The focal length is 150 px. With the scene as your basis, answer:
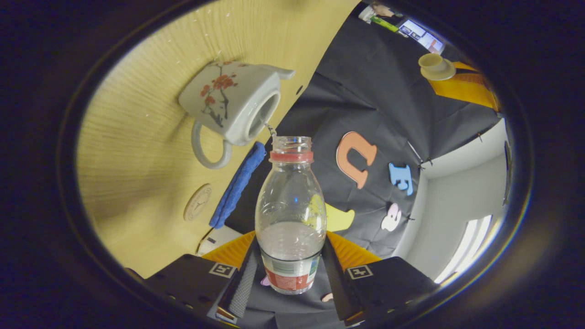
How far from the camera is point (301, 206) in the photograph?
0.097m

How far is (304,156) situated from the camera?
3.90 inches

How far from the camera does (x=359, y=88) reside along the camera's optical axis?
30.39 inches

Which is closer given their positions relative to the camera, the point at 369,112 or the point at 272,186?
the point at 272,186

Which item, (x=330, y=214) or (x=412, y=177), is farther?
(x=412, y=177)

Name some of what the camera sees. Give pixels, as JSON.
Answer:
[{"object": "coaster", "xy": [197, 202]}, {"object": "lid", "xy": [435, 66]}, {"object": "water bottle", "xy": [291, 214]}]

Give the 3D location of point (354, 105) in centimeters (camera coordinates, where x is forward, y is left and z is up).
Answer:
(85.7, -42.6, 49.0)

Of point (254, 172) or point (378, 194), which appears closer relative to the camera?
point (254, 172)

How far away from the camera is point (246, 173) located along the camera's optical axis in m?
0.404

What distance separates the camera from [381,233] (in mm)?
793

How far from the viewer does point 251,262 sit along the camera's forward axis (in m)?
0.087

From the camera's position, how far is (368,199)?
0.799m

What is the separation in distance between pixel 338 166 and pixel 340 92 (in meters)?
0.582

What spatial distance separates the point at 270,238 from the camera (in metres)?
0.100

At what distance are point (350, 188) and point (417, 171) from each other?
921 millimetres

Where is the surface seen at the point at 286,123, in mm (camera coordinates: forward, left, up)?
(720, 35, 262)

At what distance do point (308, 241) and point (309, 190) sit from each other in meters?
0.045

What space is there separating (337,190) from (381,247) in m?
0.667
